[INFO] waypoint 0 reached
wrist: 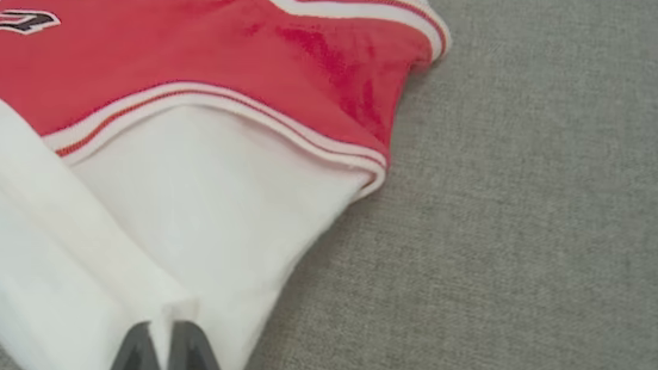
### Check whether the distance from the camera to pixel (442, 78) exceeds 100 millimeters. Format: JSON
{"answer": true}

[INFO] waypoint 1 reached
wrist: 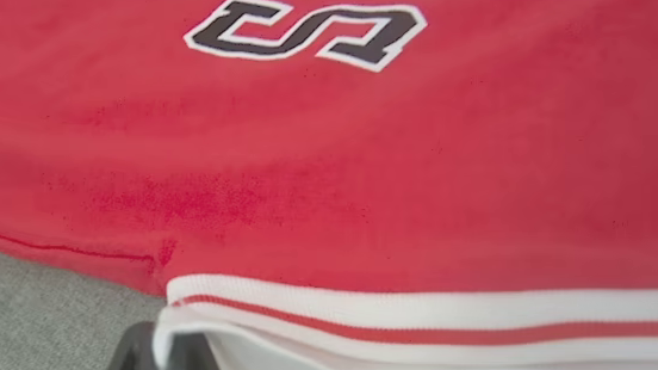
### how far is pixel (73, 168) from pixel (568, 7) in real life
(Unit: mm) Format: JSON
{"answer_mm": 136}

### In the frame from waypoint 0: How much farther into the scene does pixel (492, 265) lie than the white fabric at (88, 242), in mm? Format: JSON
{"answer_mm": 39}

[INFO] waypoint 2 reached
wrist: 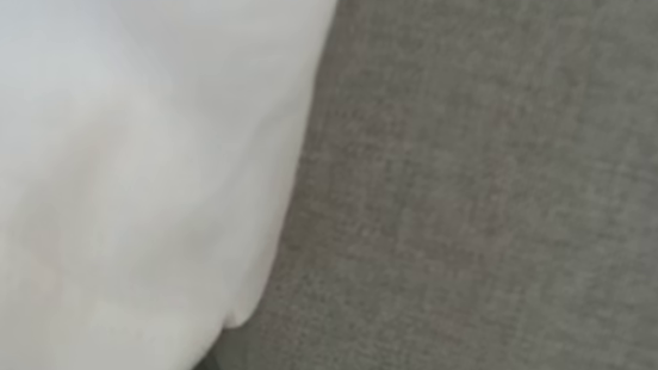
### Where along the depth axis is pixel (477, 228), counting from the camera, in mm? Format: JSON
{"answer_mm": 85}

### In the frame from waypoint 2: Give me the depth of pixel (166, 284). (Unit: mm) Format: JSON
{"answer_mm": 79}

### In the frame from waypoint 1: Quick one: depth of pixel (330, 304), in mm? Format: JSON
{"answer_mm": 132}

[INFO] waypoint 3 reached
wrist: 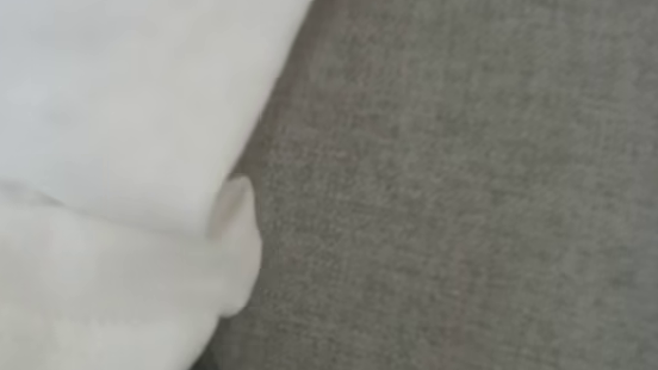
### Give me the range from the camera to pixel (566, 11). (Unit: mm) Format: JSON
{"answer_mm": 99}

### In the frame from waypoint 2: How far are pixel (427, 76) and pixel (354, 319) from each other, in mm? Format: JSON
{"answer_mm": 34}

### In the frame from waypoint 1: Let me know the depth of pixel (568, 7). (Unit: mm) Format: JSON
{"answer_mm": 166}

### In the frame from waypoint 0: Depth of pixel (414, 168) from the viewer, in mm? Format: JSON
{"answer_mm": 178}

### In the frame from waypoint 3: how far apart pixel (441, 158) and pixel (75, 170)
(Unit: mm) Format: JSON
{"answer_mm": 53}

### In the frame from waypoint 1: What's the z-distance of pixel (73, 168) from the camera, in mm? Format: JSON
{"answer_mm": 166}

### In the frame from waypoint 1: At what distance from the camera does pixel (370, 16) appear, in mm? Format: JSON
{"answer_mm": 180}

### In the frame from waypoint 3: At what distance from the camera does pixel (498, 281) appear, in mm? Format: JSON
{"answer_mm": 89}

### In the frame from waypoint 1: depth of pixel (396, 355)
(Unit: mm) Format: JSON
{"answer_mm": 126}

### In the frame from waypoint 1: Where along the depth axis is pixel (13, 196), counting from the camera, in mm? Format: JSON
{"answer_mm": 171}

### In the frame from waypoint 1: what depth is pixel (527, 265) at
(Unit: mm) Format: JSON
{"answer_mm": 132}

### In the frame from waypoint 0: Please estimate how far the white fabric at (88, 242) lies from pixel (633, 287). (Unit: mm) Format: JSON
{"answer_mm": 128}

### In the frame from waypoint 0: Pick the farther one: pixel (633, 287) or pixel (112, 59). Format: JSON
{"answer": "pixel (112, 59)"}

